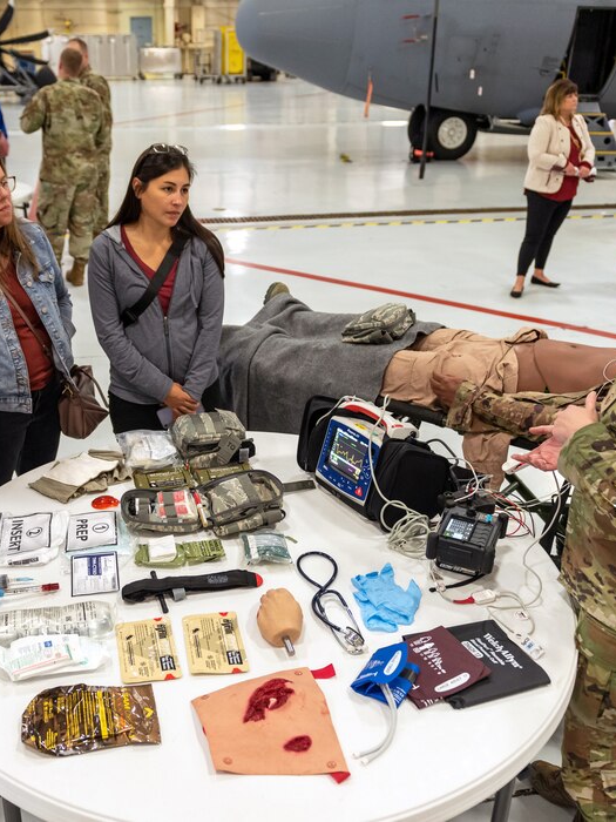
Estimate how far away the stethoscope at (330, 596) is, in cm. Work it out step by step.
Opposite edges: (310, 550), (349, 653)
Real size ≈ 26.4 cm
Size in pixels = √((349 − 310)² + (653 − 550)²) = 110 px
Focal length ≈ 790 px
Depth = focal length × real size ÷ size in pixels = 790 × 26.4 ÷ 110 = 189.6 cm
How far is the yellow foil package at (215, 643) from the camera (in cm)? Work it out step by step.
Opposite edges: (184, 643), (243, 643)
Real size ≈ 13.4 cm
Size in pixels = 243 − 184 = 59 px
Depth = focal length × real size ÷ size in pixels = 790 × 13.4 ÷ 59 = 179.4 cm
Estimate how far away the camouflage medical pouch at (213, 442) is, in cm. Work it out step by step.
Opposite edges: (170, 438), (248, 438)
Real size ≈ 25.4 cm
Size in pixels = 248 − 170 = 78 px
Depth = focal length × real size ÷ size in pixels = 790 × 25.4 ÷ 78 = 257.3 cm
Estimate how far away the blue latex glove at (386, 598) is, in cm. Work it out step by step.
Opposite edges: (352, 595), (422, 595)
Real size ≈ 17.1 cm
Size in pixels = 422 − 352 = 70 px
Depth = focal length × real size ÷ size in pixels = 790 × 17.1 ÷ 70 = 193.0 cm
